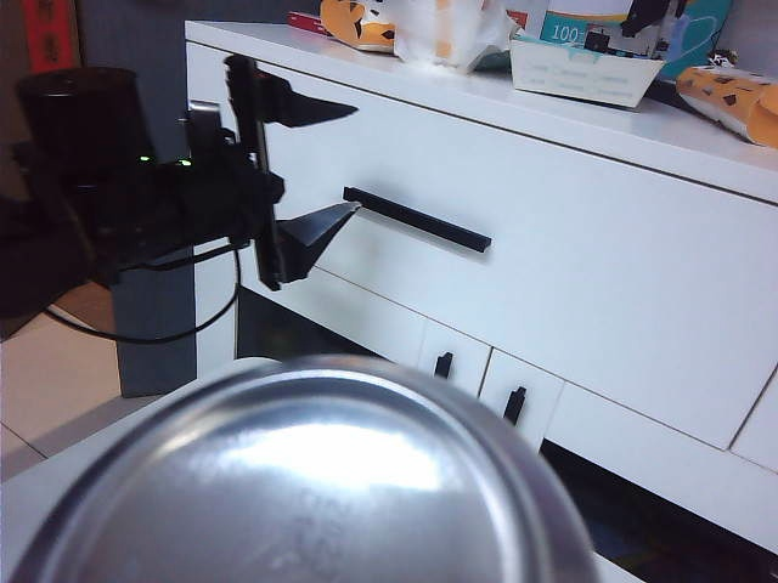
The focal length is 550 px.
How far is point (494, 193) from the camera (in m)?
0.446
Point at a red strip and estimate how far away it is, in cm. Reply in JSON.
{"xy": [50, 29], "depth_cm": 154.8}
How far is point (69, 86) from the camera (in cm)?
28.2
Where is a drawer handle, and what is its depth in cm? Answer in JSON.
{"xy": [455, 233], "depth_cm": 46.8}
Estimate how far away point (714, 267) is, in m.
0.386
